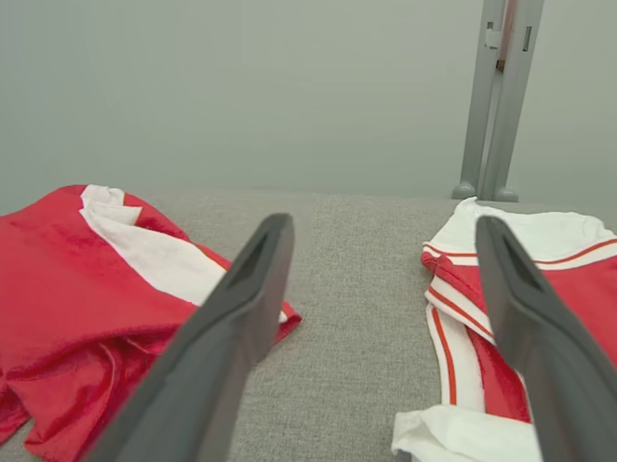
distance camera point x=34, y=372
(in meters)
0.243m
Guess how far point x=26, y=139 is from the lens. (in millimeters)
823mm
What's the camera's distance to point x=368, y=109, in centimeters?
71.0cm
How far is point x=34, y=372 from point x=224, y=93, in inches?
22.2in
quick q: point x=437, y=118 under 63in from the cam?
Yep
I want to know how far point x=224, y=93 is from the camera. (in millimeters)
730mm
